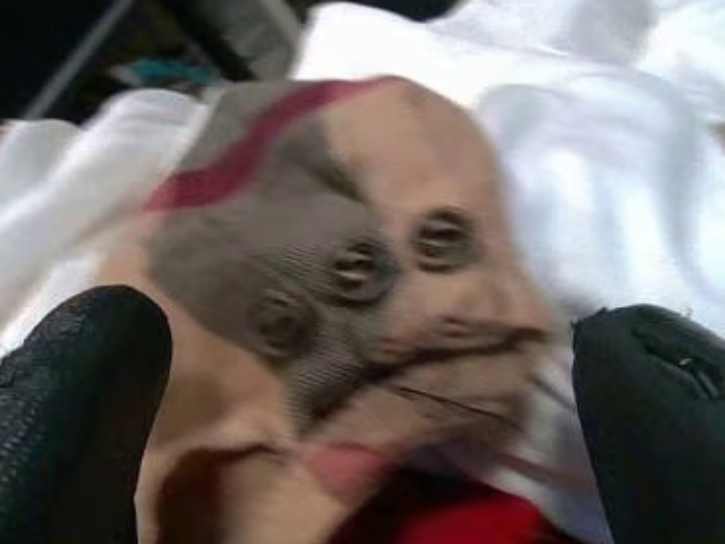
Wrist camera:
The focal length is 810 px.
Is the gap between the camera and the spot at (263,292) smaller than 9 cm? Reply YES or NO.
NO

